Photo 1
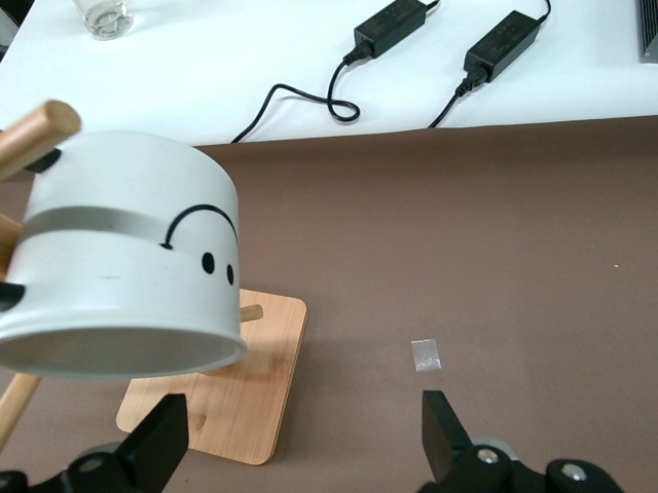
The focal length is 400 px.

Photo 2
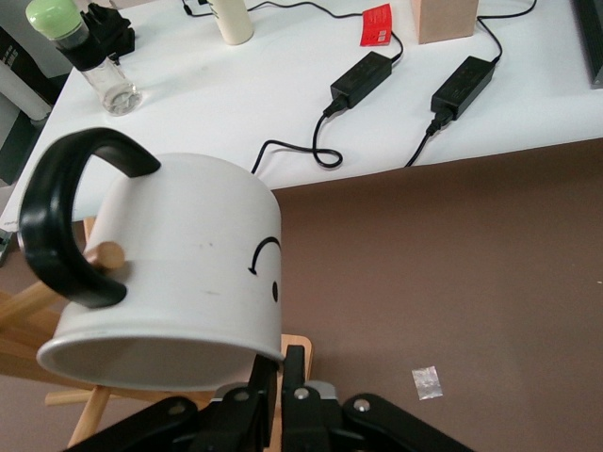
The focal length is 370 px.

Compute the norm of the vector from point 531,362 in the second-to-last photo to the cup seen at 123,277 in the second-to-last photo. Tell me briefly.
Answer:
approx 363 mm
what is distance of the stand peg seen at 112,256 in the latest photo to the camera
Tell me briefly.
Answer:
120 mm or so.
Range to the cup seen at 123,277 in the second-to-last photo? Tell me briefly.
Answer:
132 mm, roughly.
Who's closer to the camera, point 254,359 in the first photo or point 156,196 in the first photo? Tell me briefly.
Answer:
It looks like point 156,196 in the first photo is nearer.
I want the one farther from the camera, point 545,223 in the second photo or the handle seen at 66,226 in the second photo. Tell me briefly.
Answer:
Point 545,223 in the second photo, by depth.
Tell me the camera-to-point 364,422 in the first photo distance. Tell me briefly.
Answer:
Point 364,422 in the first photo sits about 365 mm away.
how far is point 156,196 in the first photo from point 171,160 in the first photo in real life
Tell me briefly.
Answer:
Just about 20 mm.
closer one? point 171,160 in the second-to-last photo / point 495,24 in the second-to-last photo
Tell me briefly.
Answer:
That would be point 171,160 in the second-to-last photo.
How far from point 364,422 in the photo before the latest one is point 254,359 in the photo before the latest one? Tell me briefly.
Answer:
~121 mm
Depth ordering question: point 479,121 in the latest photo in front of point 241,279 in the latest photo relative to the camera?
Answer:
no
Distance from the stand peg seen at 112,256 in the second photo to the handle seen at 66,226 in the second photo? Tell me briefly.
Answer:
About 24 mm, straight-line.
